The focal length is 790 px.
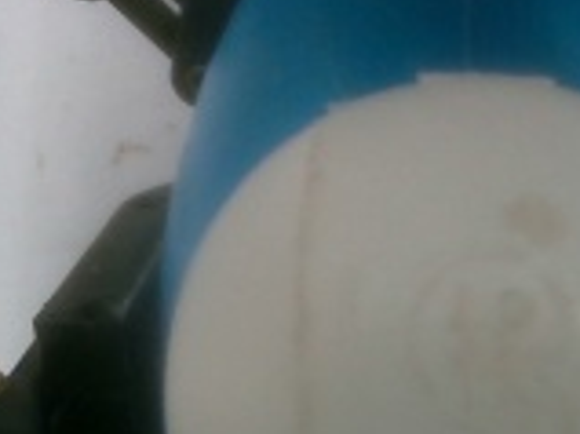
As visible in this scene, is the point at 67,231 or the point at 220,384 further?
the point at 67,231

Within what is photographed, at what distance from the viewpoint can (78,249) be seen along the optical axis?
30.3 cm

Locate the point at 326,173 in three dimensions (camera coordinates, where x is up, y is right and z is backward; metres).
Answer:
(0.003, 0.003, -0.060)

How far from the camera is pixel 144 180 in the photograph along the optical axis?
0.304 metres

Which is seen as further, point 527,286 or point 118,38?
point 118,38

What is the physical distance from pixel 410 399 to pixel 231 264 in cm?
1.7

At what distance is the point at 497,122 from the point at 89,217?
261 mm

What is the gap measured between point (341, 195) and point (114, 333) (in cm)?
2.8

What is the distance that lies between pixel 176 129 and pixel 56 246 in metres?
0.063

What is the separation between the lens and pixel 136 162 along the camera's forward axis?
306 mm

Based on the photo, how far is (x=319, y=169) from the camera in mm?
60

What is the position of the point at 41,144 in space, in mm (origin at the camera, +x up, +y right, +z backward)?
(28, -94, -310)

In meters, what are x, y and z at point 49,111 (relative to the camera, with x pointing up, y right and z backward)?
(0.041, -0.092, -0.311)

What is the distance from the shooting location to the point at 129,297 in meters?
0.079

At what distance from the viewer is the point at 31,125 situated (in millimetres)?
311

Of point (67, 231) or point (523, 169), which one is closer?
point (523, 169)

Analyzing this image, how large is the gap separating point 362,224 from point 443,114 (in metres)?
0.011

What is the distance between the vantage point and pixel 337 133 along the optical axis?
0.062 meters

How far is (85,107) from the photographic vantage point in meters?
0.310

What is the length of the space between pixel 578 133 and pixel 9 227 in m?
0.279

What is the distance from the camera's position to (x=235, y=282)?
0.061m
